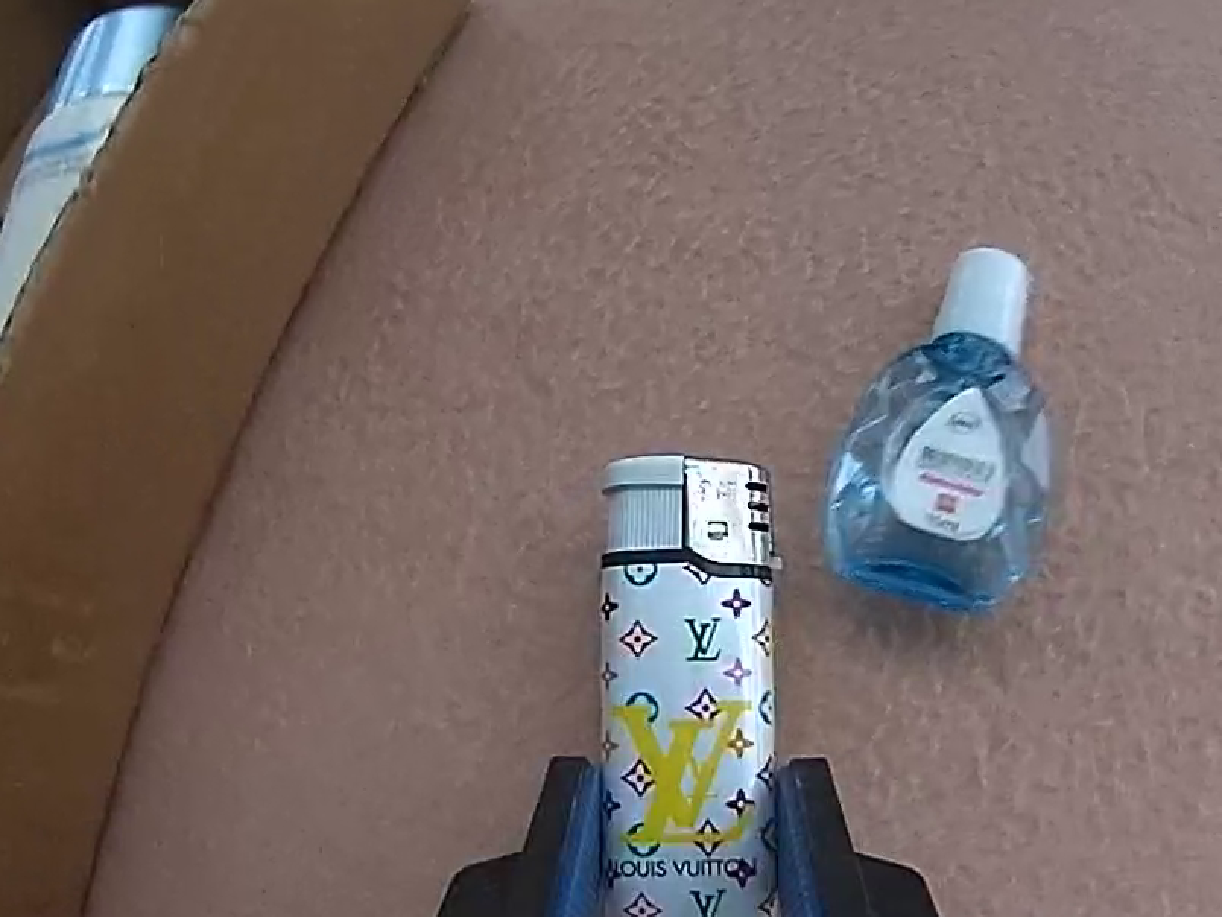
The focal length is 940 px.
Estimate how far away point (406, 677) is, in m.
0.15
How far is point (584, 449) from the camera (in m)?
0.15
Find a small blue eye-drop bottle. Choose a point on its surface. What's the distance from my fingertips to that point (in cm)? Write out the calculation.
Where the fingertips would meet: at (693, 804), depth: about 12.9 cm
Small blue eye-drop bottle: at (938, 487), depth: about 12.2 cm
Forward = object depth - fingertip depth = 12.2 - 12.9 = -0.7 cm
Right of the fingertips: about 3.2 cm
Down from the fingertips: about -4.4 cm
Straight-line distance = sqrt(forward^2 + right^2 + down^2) = sqrt((-0.7)^2 + 3.2^2 + (-4.4)^2) = 5.5 cm
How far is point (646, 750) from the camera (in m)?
0.11
